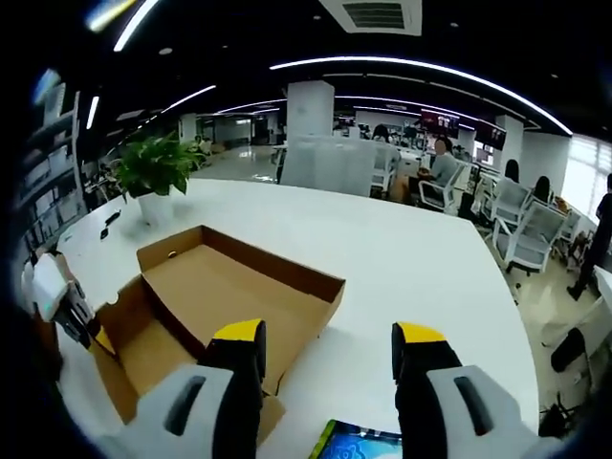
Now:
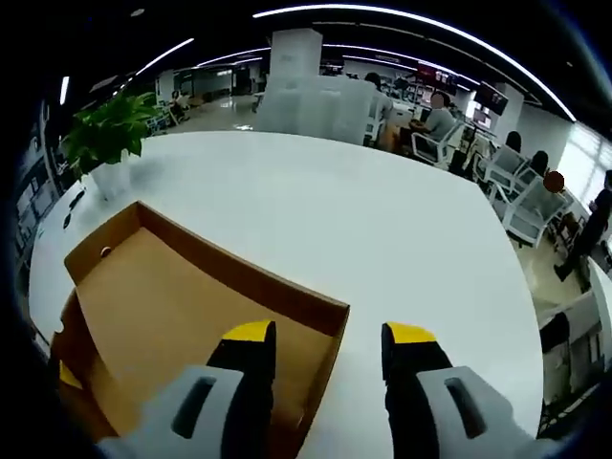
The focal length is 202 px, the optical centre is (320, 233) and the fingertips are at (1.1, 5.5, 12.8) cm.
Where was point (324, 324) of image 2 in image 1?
[326, 294]
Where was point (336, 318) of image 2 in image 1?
[334, 289]
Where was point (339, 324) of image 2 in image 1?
[335, 294]
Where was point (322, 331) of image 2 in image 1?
[323, 298]
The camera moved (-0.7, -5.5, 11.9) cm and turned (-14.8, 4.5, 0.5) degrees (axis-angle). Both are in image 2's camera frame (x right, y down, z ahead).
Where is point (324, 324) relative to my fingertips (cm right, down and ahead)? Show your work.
Match in image 1: (326, 294)
Lens distortion: small
Corrected for the turn = (326, 294) rotated by (14.8, -4.5, -0.5) degrees = (310, 240)
Disparity in y = 240 − 324 = -84 px
Pixels from centre = 240 − 233 = 7 px
Depth = (focal length × move down − pixels from centre × move ahead) / disparity = (202 × (-5.5) − 7 × 11.9) / (-84) = (-1111 − 83.3) / (-84) = -1194.3 / (-84) = 14.2 cm
Right of the camera ≈ 0.3 cm
Down from the camera ≈ 6.9 cm
Offset = (right, down, depth) − fingertips = (0.3, 6.9, 14.2) − (1.1, 5.5, 12.8) = (-0.8, 1.4, 1.4) cm
Would closing now pinch that exact spot? maybe
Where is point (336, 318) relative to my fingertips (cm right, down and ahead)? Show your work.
Match in image 1: (334, 289)
Lens distortion: small
Corrected for the turn = (334, 289) rotated by (14.8, -4.5, -0.5) degrees = (318, 235)
Disparity in y = 235 − 318 = -83 px
Pixels from centre = 235 − 233 = 2 px
Depth = (focal length × move down − pixels from centre × move ahead) / disparity = (202 × (-5.5) − 2 × 11.9) / (-83) = (-1111 − 23.8) / (-83) = -1134.8 / (-83) = 13.7 cm
Right of the camera ≈ 1.1 cm
Down from the camera ≈ 6.2 cm
Offset = (right, down, depth) − fingertips = (1.1, 6.2, 13.7) − (1.1, 5.5, 12.8) = (0.0, 0.7, 0.9) cm
Would closing now pinch that exact spot? maybe
